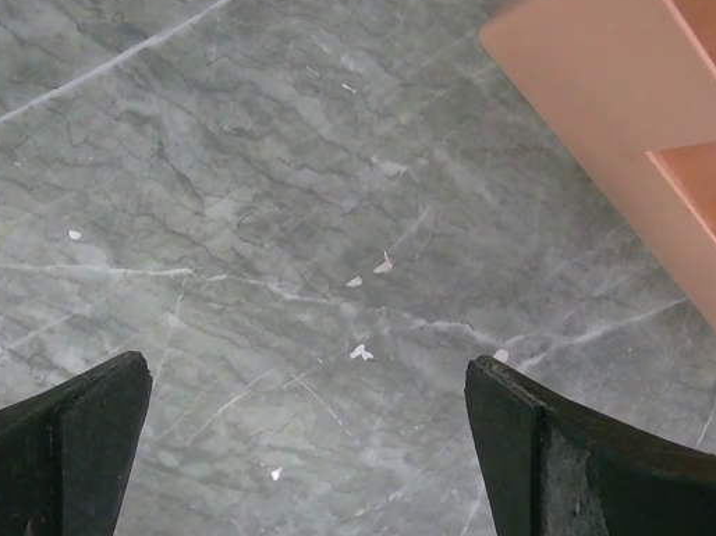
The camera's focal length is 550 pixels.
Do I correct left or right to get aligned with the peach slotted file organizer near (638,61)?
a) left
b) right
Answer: b)
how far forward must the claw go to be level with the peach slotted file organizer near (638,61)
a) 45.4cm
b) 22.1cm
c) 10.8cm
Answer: c)
